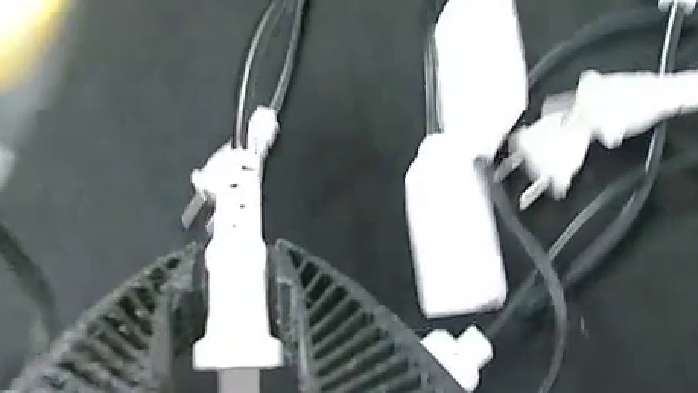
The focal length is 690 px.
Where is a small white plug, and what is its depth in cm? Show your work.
Pixel: (466, 354)
Edge pixels: (441, 329), (481, 369)
Size in the image = sqrt((481 - 441)**2 + (369 - 329)**2) = 57 px
True size ~ 1.7 cm
Depth = focal length * true size / size in the image = 690 * 1.7 / 57 = 20.6 cm
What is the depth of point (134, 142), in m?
0.27
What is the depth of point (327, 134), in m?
0.26
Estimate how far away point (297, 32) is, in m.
0.27
